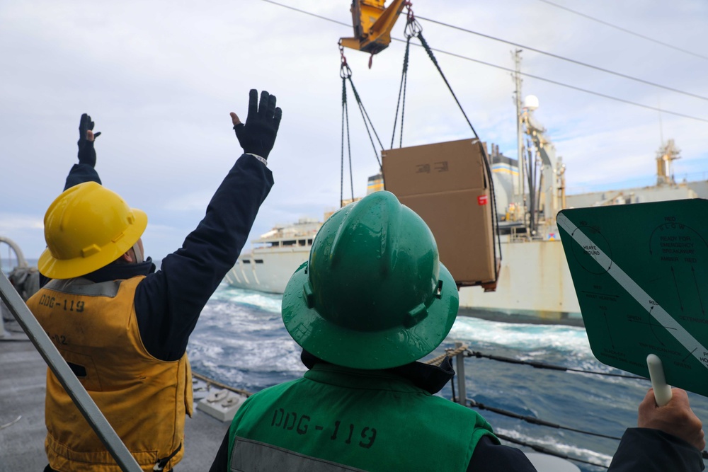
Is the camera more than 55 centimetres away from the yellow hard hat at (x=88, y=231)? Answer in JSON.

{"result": true}

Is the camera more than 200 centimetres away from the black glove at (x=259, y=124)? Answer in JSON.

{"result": false}

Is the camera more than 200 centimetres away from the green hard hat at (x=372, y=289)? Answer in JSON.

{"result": false}

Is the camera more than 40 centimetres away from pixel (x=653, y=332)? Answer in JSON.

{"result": true}

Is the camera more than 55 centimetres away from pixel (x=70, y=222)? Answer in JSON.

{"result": true}

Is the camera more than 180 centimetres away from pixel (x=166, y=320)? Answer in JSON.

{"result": false}

